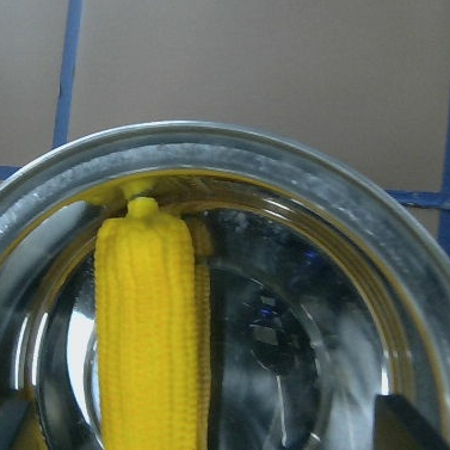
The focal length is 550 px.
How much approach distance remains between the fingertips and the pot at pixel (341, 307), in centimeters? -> 10.9 cm
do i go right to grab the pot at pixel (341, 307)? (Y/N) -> Y
